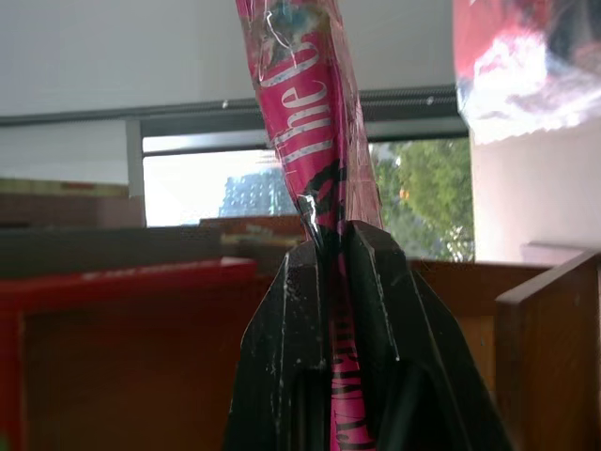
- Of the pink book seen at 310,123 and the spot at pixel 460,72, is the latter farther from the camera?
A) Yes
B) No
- A)
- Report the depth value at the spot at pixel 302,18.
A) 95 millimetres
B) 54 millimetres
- A)
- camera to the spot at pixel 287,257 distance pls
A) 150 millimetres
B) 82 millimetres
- B)
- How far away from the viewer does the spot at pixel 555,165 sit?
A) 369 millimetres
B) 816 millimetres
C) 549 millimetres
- A)
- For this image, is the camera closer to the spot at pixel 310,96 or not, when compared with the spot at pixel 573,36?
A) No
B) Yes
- B)
